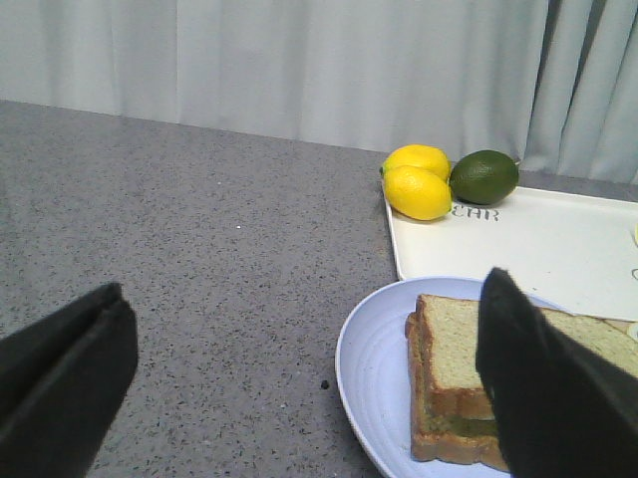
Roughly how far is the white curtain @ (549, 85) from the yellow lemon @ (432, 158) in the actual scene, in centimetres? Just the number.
24

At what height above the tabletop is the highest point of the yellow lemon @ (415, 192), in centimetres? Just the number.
6

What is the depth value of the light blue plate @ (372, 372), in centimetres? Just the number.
34

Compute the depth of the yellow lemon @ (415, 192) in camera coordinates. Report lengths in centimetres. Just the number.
53

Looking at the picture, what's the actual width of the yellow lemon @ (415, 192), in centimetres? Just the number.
7

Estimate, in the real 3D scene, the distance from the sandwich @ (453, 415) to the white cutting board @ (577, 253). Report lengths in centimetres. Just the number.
34

